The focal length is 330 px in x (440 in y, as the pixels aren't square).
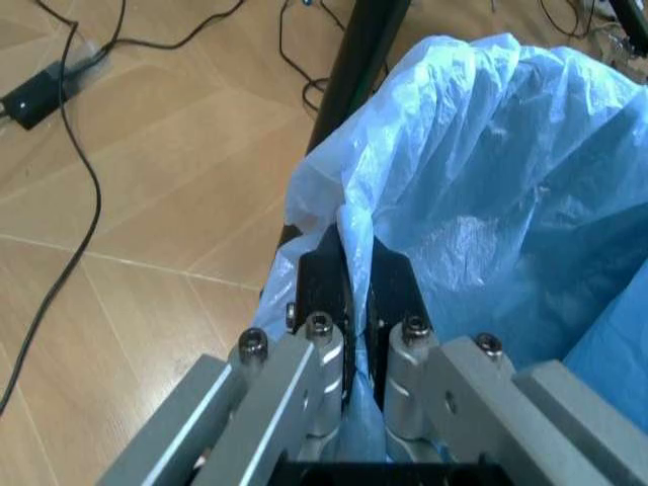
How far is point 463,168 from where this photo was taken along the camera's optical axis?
6.64 inches

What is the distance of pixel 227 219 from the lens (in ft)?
2.305

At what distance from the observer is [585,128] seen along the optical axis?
15.1 centimetres

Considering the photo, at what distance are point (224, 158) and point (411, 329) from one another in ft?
2.415

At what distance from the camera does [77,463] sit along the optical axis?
1.621 ft

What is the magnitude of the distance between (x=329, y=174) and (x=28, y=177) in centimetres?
75.9

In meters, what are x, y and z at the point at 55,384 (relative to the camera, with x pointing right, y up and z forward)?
(-0.427, -0.166, 0.521)

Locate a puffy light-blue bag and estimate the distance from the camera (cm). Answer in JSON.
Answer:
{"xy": [475, 171], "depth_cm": 17.2}

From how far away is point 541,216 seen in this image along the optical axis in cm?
17.9

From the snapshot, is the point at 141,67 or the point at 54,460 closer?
the point at 54,460

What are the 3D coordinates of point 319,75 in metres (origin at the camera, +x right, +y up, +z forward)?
(-0.008, 0.362, 0.935)

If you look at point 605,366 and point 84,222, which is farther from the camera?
point 84,222

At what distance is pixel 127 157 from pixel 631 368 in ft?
2.618

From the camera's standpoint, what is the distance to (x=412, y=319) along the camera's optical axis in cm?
8.3

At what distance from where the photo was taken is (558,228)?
17.8cm

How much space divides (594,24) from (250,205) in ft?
5.777

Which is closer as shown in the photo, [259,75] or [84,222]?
[84,222]

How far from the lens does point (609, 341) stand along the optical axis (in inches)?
6.53
